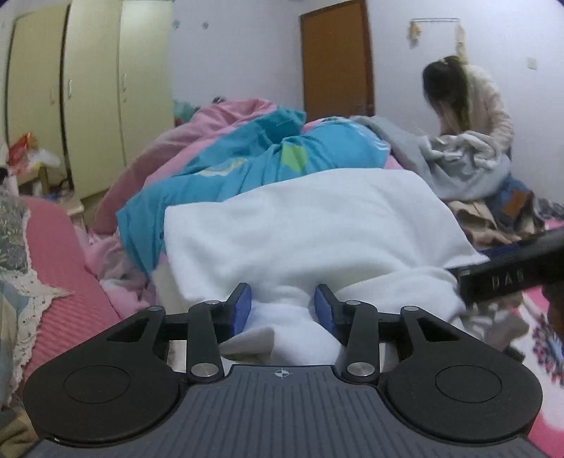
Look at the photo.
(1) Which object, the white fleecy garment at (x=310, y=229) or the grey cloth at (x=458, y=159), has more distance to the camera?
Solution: the grey cloth
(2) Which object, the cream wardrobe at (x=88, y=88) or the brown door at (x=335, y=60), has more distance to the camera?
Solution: the brown door
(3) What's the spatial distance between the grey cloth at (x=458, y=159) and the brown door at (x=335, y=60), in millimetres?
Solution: about 2024 mm
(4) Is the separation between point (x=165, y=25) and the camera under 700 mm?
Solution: no
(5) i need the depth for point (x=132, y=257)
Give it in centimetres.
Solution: about 29.8 cm
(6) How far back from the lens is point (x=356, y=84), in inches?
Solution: about 76.3 in
